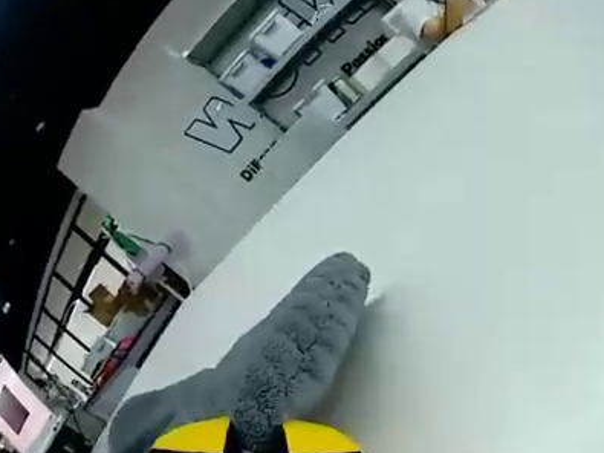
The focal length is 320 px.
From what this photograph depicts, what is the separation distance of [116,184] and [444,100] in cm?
298.4

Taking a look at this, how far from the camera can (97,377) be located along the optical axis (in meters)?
2.182

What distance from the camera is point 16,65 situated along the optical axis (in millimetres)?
1425

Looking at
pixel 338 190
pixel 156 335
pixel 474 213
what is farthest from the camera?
pixel 156 335

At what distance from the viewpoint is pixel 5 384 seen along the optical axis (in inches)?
20.21

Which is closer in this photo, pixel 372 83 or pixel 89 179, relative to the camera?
pixel 372 83

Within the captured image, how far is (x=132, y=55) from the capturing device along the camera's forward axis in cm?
239.5

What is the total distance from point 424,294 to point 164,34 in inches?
122.28

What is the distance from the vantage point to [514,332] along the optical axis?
0.402 feet

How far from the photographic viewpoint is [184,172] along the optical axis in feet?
8.947

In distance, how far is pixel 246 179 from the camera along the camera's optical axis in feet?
9.105

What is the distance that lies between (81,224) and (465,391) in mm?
4516

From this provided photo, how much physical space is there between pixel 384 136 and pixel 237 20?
84.91 inches

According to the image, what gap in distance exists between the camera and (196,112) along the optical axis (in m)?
2.587

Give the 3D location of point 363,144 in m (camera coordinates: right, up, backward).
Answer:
(0.142, 0.187, -0.711)

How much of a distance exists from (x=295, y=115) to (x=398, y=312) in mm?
2574

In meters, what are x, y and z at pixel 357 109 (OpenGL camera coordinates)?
(0.379, 0.777, -2.021)

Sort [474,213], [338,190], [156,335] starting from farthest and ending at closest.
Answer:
[156,335] → [338,190] → [474,213]

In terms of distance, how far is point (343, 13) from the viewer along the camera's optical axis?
7.453 feet

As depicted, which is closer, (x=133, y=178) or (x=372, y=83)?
(x=372, y=83)

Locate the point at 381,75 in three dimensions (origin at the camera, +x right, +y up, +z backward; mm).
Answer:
(558, 1019, -1961)

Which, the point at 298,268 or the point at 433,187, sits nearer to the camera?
the point at 433,187

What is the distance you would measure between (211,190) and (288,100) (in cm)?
104.2
